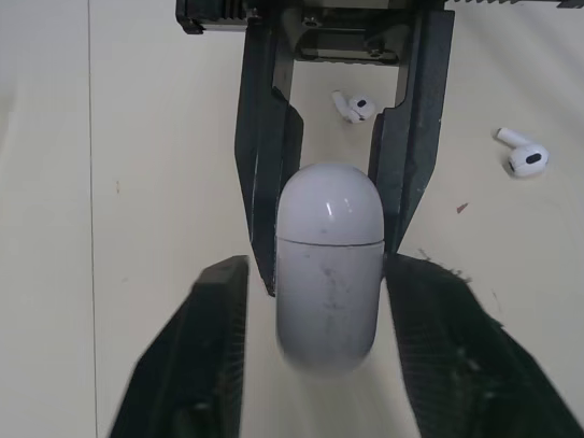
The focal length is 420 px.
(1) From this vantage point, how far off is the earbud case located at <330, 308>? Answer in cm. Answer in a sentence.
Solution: I'd say 8.3 cm.
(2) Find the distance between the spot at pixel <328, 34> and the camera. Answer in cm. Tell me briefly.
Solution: About 12.8 cm from the camera.
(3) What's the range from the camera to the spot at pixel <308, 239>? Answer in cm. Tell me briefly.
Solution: Estimated at 8.3 cm.
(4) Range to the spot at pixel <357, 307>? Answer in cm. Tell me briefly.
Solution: Roughly 8.5 cm from the viewpoint.
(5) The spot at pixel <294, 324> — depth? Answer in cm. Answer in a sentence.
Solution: That's 8.5 cm.
